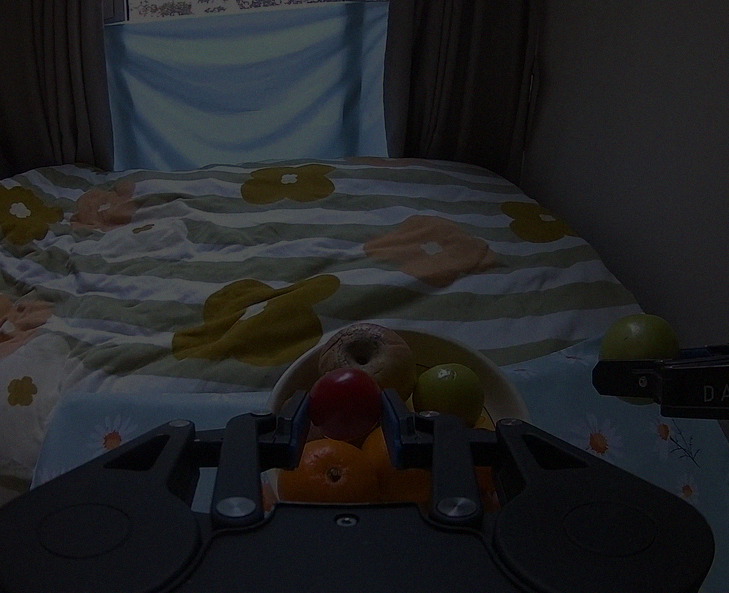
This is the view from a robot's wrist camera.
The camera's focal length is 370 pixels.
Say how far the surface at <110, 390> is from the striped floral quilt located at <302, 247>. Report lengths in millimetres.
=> 482 millimeters
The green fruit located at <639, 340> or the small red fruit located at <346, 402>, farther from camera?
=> the green fruit
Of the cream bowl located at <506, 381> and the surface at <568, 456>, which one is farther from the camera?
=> the cream bowl located at <506, 381>
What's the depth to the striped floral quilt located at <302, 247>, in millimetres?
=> 790 millimeters
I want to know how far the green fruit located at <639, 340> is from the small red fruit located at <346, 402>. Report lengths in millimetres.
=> 153 millimeters
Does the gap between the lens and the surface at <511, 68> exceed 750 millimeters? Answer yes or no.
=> yes
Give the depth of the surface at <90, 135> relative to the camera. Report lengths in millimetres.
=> 1072 millimeters
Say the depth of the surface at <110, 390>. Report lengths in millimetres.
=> 478 millimeters
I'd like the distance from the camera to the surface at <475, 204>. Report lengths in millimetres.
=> 1013 millimeters
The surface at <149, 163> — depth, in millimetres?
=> 1292 millimeters
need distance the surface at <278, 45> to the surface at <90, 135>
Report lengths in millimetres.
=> 807 millimeters
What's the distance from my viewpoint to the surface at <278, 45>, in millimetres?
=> 1136 millimeters
